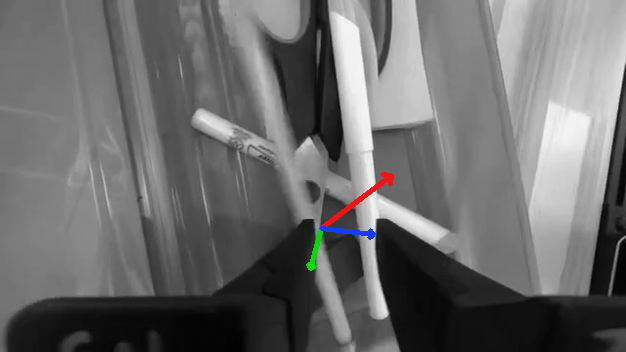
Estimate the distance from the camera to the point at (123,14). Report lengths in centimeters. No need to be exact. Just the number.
13

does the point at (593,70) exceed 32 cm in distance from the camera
no

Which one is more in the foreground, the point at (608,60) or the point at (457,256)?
point at (457,256)

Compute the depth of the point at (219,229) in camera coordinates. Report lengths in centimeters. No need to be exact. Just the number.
14

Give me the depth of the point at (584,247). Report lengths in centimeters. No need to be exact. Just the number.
18

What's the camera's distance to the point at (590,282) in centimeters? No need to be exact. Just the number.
18

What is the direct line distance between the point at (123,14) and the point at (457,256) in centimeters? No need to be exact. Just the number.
19

